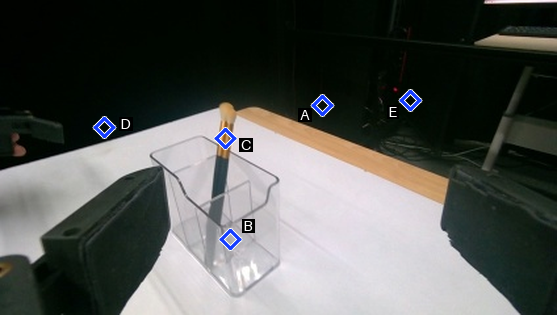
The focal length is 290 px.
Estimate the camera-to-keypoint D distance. 114.3 cm
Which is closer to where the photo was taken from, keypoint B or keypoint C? keypoint B
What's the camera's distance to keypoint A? 175.3 cm
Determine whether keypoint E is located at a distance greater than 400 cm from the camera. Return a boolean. false
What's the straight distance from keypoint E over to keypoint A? 68.6 cm
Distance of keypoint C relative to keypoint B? 10.6 cm
